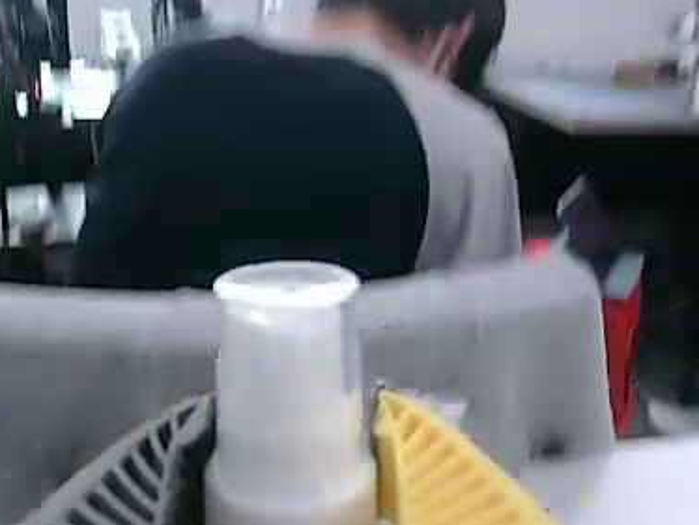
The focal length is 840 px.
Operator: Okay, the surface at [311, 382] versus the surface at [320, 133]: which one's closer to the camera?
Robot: surface at [311, 382]
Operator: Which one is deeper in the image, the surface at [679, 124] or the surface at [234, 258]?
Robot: surface at [679, 124]
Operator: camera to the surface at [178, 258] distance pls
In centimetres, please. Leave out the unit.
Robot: 70.9
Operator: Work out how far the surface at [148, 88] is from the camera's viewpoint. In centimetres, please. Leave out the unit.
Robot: 71.6
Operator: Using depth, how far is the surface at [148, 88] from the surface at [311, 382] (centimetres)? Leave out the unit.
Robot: 65.2
